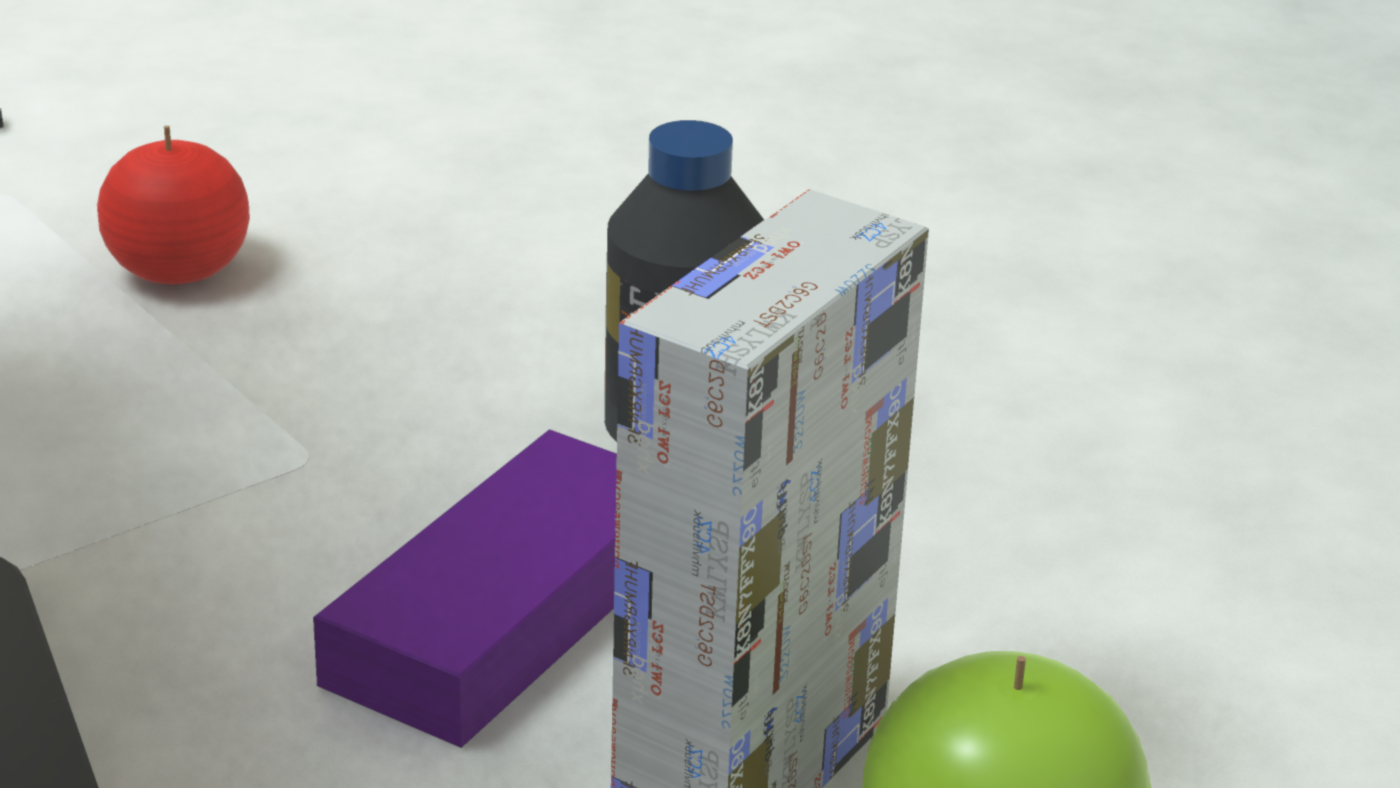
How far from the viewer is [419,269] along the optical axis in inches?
43.20

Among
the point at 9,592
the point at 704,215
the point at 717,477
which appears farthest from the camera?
the point at 704,215

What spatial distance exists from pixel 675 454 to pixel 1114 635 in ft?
0.793

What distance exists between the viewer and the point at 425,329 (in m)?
1.056

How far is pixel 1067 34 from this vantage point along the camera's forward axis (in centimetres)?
132.2

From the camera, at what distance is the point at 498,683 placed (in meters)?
0.843

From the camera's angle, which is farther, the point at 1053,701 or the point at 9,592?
the point at 9,592

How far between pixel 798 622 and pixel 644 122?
49.6 cm

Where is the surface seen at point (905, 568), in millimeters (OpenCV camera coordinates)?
(72, 61, 926)

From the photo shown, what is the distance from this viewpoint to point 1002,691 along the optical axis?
74.5 centimetres

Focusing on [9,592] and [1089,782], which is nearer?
[1089,782]

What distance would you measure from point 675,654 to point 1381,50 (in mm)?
708

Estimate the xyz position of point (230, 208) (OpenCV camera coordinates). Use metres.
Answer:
(-0.187, -0.074, 1.058)

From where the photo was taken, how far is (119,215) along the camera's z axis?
1048 mm

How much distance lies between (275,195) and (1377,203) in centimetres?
48.4

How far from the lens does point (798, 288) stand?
0.724 m

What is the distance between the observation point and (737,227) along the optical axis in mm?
944

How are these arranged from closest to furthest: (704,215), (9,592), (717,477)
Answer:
(717,477) < (9,592) < (704,215)

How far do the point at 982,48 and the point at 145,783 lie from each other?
646mm

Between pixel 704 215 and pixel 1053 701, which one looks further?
pixel 704 215

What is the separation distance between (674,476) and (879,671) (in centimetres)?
14.5

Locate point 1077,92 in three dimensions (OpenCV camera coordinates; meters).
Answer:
(0.180, -0.143, 1.265)

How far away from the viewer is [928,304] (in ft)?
3.563
